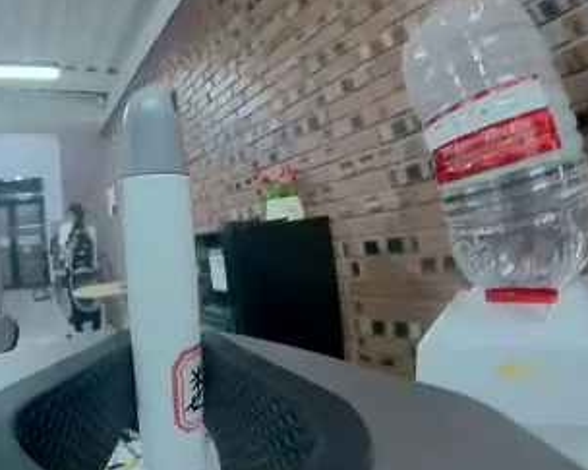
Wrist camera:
measured distance the point at <397, 138> to the white upright handle at <151, 267>:
90 centimeters.
depth at the white upright handle at <151, 267>:
8 centimeters.
the point at <387, 323> distance from lens:
98 centimeters.
the point at <397, 138> vs the point at <244, 144> nearer camera:
The point at <397, 138>.
the point at <221, 192> observed depth:
143 centimeters.
the point at <244, 144> to the point at <173, 217> dist:
126 centimeters.
